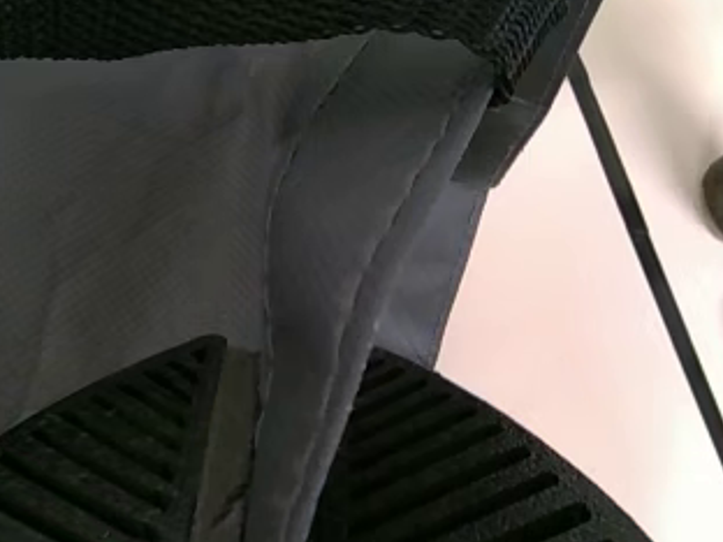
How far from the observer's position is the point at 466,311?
0.469m

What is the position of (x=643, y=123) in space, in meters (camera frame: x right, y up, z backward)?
(0.181, 0.095, -0.588)

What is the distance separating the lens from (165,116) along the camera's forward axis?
26.1cm

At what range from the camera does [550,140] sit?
0.537m

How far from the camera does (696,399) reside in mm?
548

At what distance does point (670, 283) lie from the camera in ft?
1.844

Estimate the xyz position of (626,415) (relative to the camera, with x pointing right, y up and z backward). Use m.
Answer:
(0.150, -0.082, -0.513)

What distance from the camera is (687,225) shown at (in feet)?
1.917

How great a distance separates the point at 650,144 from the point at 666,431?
0.606 ft

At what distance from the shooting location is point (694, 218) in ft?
1.938

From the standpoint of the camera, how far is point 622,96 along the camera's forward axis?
1.915 ft

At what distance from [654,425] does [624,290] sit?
80 mm

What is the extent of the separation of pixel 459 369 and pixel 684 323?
0.181 meters

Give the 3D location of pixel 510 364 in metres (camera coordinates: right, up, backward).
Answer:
(0.078, -0.049, -0.477)

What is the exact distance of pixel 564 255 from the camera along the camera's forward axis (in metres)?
0.519
